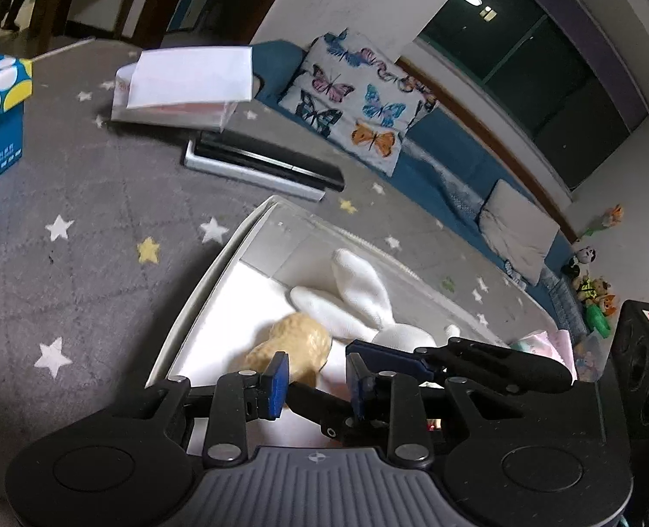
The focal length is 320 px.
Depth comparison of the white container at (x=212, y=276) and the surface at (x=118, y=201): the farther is the surface at (x=118, y=201).
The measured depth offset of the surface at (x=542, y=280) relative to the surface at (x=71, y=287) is 1.781m.
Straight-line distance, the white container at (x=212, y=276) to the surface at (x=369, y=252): 0.119m.
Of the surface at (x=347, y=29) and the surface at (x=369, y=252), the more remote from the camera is the surface at (x=347, y=29).
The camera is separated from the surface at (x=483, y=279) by 0.514m.
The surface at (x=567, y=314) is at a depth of 1.713m.
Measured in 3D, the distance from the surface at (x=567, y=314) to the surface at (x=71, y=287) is 2.412m.
